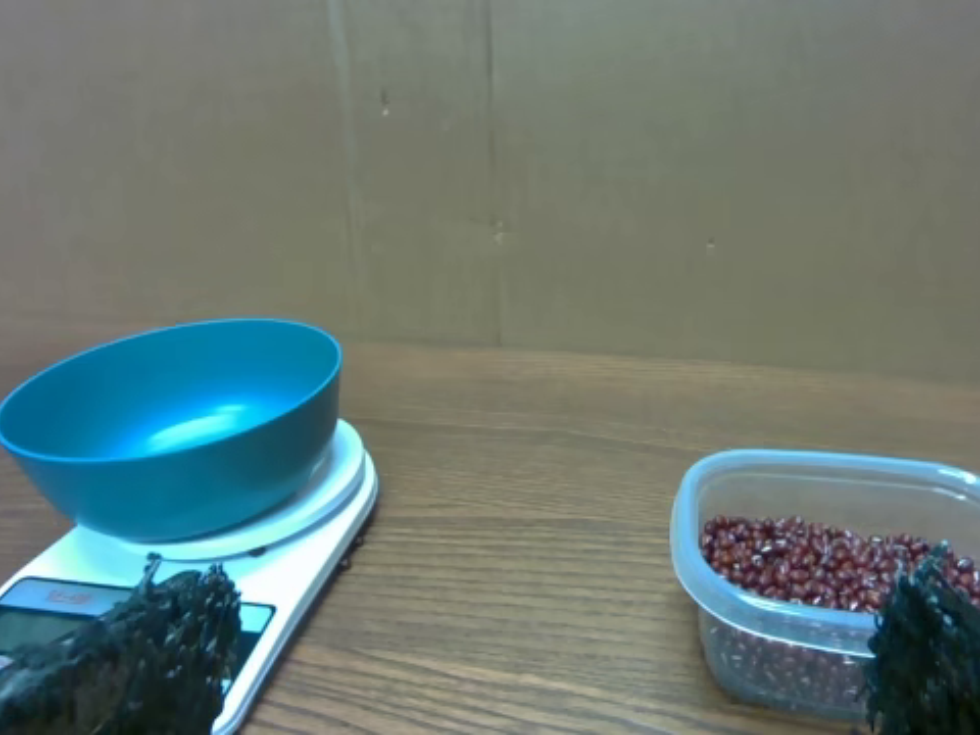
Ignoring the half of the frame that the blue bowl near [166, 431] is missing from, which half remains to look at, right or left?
left
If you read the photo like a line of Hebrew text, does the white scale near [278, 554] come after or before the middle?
after
